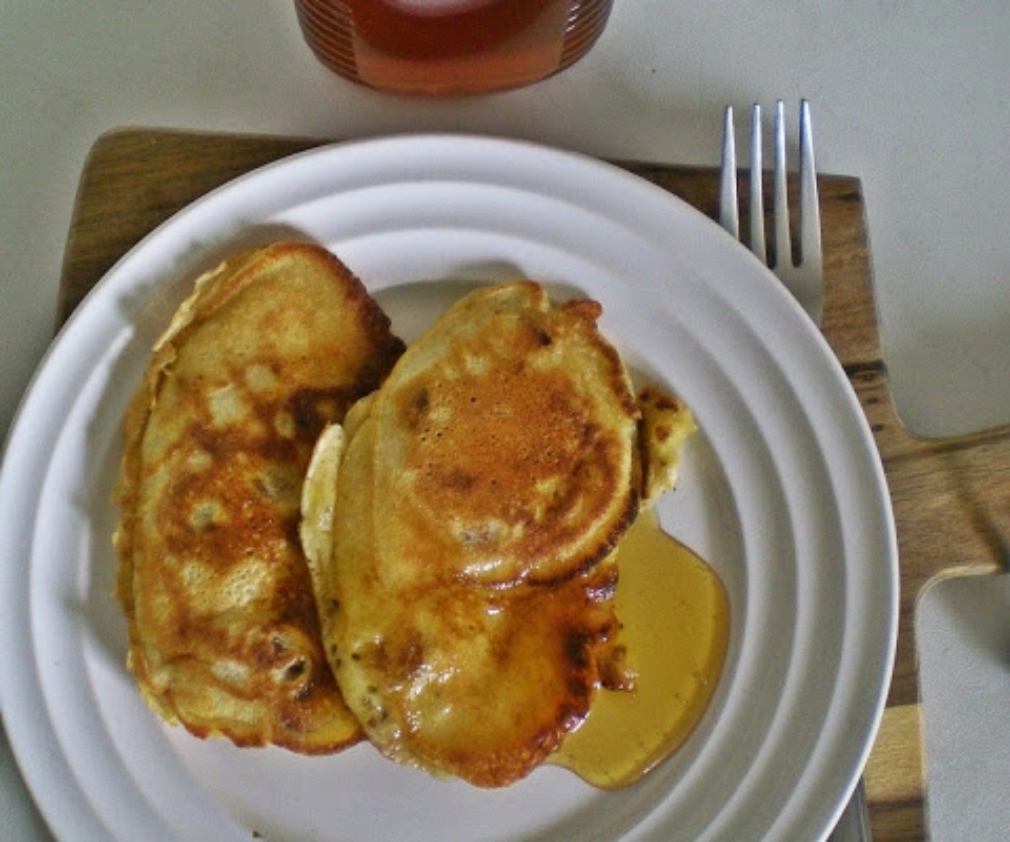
I need to know: is the stack of pancake nearer the camera than the spot at pixel (926,127) is? Yes
Estimate, in the real 3D scene, the distance from the stack of pancake at (386,518) to the metal fork at (809,207). ~5.5 in
distance camera the spot at pixel (794,693) ~14.7 in
Depth to the syrup pool on plate, please. ~14.9 in
Estimate the distance between the camera and the fork tine at (809,192). ~15.3 in
